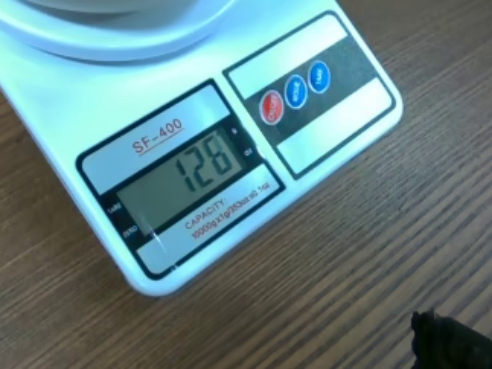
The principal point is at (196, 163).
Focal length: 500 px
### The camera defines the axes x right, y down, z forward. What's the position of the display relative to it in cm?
(-0.3, 0.5, 19.7)

